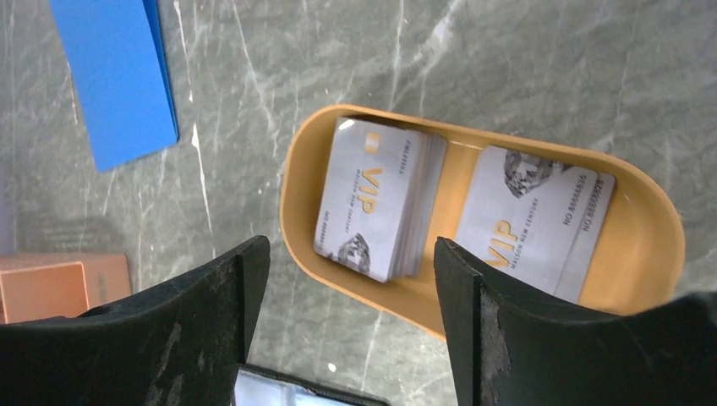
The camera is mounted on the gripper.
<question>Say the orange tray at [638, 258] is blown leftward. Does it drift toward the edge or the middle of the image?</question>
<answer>The middle</answer>
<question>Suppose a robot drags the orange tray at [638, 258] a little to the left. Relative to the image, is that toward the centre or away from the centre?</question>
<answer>Toward the centre</answer>
